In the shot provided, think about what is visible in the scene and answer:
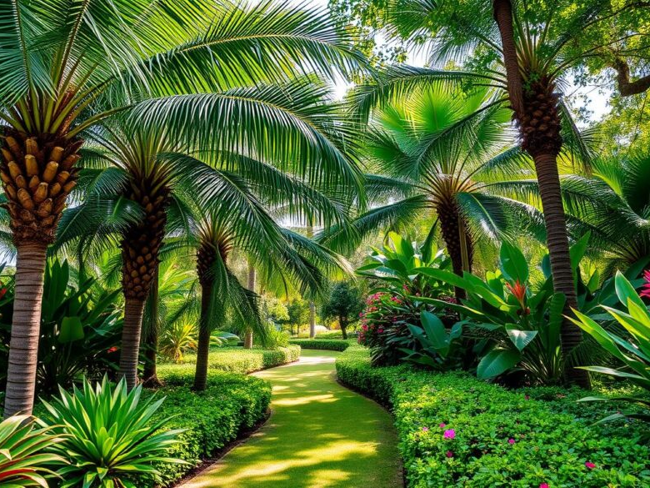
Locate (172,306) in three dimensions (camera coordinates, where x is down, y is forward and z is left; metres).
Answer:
(2.26, 16.54, 5.55)

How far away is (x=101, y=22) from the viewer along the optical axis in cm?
382

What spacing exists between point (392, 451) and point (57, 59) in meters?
5.70

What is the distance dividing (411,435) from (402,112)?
8.04m

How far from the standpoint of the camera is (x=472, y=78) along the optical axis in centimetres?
744

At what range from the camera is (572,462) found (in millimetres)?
2654

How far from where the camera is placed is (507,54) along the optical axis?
6.25 meters

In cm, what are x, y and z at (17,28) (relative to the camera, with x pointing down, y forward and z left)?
(-177, 374, 254)

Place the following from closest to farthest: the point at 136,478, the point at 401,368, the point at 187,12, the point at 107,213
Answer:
the point at 136,478
the point at 187,12
the point at 107,213
the point at 401,368

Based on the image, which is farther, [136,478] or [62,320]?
[62,320]

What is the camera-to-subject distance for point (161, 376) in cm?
1033

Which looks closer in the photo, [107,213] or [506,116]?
[107,213]

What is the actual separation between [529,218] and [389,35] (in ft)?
16.9

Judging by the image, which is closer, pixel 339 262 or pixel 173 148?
pixel 173 148

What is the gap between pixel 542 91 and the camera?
6.45m

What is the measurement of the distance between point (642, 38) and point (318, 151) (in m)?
7.62

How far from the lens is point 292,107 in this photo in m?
5.13

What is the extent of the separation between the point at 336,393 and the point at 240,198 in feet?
20.2

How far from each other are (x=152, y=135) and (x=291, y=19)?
2421mm

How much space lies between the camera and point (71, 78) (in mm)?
4554

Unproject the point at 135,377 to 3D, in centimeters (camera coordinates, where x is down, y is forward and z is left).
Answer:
(185, 631, 263)

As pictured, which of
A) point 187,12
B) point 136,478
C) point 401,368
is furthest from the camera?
point 401,368

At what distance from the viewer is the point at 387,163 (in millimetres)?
10560
